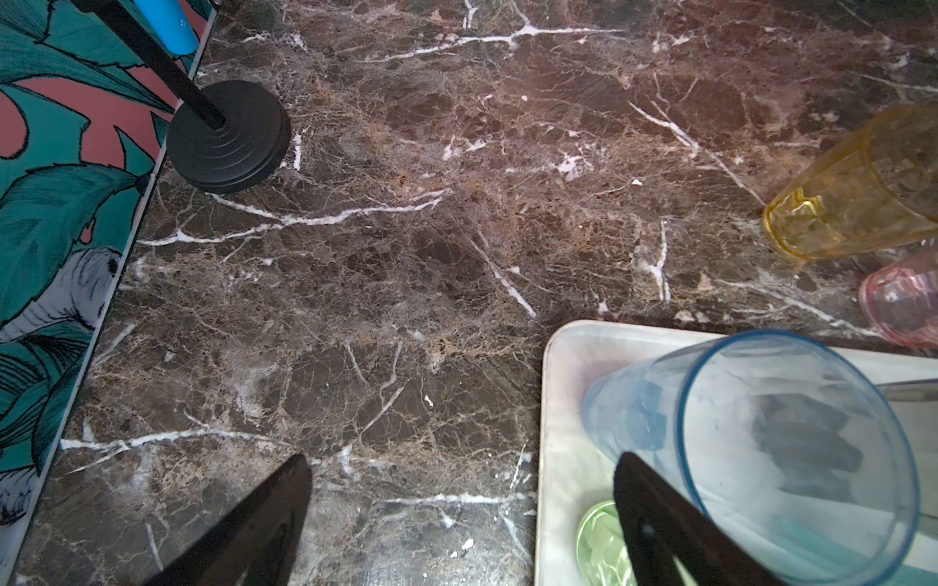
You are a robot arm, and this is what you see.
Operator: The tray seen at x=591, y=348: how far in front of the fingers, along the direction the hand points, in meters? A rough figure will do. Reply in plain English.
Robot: The along-axis distance from the fingertips to the tray seen at x=591, y=348 works out to 0.15 m.
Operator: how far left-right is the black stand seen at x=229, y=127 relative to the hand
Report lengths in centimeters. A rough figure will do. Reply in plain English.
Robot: I need to move sideways to line up with the black stand seen at x=229, y=127, and the move is 21 cm left.
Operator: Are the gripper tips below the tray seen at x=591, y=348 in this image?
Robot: Yes.
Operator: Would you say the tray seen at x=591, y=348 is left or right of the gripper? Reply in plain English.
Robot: The side of the gripper that the tray seen at x=591, y=348 is on is the right.
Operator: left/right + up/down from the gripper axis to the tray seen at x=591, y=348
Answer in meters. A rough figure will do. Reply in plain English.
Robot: In the gripper's frame, pointing the fingers straight at the tray seen at x=591, y=348 calls for a shift of 0.11 m right and 0.07 m down.
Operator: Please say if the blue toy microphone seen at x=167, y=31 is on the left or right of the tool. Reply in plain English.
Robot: To line up with the blue toy microphone seen at x=167, y=31, the gripper must shift left.
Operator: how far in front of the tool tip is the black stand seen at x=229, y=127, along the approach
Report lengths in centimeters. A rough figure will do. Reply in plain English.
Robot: Looking down the gripper's axis, the fingertips are behind the black stand seen at x=229, y=127 by 27 cm.
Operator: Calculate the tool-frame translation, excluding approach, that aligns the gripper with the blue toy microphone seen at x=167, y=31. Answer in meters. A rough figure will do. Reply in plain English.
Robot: The alignment correction needed for the blue toy microphone seen at x=167, y=31 in gripper coordinates is 0.20 m left and 0.13 m up.
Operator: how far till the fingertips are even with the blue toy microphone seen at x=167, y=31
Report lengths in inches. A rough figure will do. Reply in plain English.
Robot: In the gripper's forward direction, the gap from the tips to the blue toy microphone seen at x=167, y=31 measures 9 in.
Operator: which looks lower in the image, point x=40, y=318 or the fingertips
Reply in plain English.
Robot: The fingertips are lower in the image.
